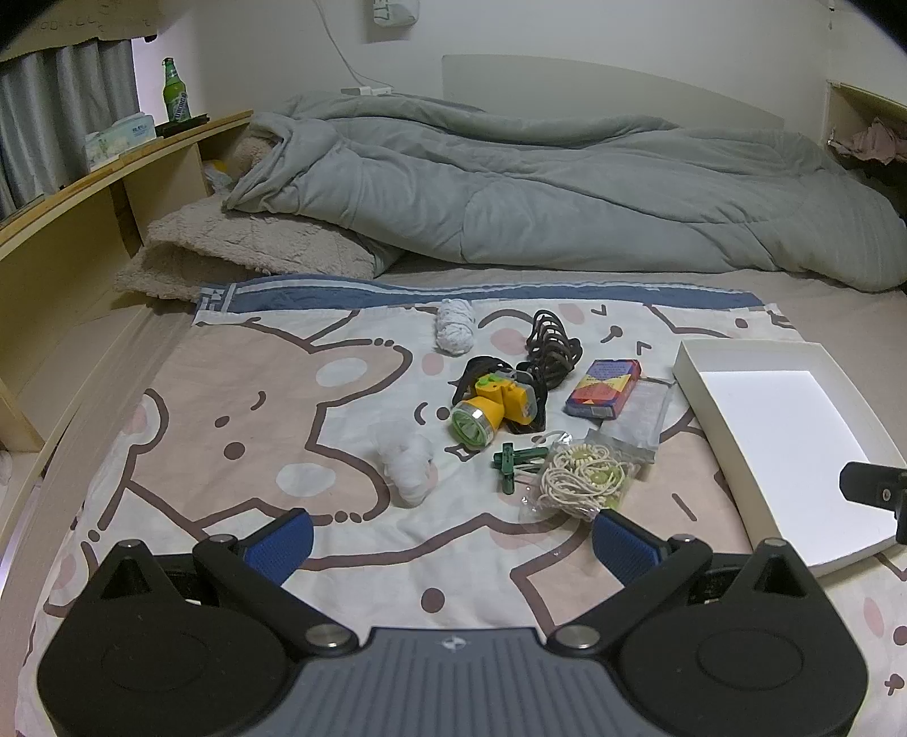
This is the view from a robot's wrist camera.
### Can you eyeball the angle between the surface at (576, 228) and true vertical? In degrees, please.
46

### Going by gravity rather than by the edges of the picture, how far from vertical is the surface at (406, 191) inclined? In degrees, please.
53

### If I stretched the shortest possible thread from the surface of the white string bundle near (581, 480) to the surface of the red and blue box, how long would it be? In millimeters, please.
61

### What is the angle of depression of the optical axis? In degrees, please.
39

